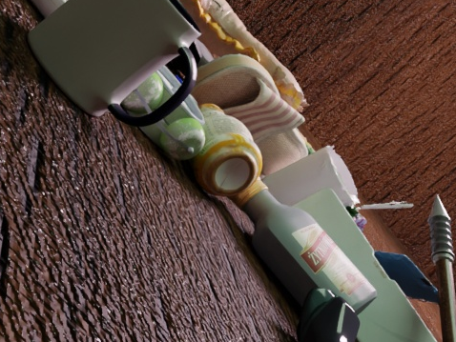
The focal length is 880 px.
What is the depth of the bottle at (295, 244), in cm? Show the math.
Opposite edges: (248, 186), (358, 313)
Actual size ≈ 15.6 cm
Size in pixels = √((358 - 248)² + (313 - 186)²) = 168 px
Depth = focal length · actual size / size in pixels = 880 · 15.6 / 168 = 81.7 cm
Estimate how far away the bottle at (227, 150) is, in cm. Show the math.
Opposite edges: (215, 105), (215, 196)
Actual size ≈ 8.5 cm
Size in pixels = 196 - 105 = 91 px
Depth = focal length · actual size / size in pixels = 880 · 8.5 / 91 = 82.2 cm
